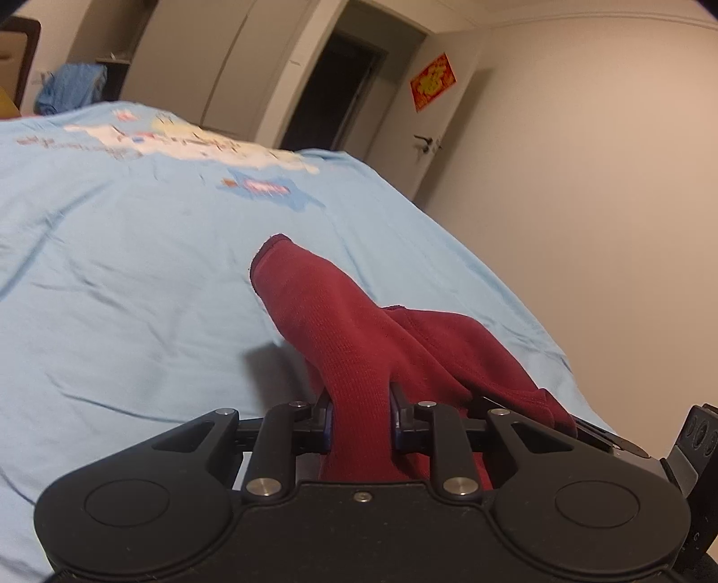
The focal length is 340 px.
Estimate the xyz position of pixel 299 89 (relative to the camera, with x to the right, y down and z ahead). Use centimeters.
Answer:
(-52.6, -179.8, 229.0)

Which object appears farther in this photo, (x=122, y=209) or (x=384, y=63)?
(x=384, y=63)

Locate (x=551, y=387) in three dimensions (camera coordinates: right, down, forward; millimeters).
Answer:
(287, 120, 444)

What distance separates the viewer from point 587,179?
137.3 cm

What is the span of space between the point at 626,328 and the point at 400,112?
230.4cm

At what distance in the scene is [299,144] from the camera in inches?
148.45

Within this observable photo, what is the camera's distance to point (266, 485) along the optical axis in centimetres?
6.1

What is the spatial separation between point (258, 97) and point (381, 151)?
1138 millimetres

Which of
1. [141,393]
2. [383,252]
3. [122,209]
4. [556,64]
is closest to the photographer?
[141,393]

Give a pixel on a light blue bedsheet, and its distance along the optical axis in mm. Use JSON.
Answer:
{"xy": [135, 277], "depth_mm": 279}

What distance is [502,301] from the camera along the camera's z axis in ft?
2.219

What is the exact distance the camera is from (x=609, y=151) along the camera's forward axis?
4.058 ft

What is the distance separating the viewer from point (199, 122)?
2172mm

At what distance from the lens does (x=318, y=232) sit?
584 mm

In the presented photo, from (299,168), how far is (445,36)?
7.082 ft

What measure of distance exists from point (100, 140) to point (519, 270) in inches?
78.73

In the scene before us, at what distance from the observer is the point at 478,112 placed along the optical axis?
218.0 cm

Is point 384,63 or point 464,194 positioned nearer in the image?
point 464,194

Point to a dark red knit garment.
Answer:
(359, 341)
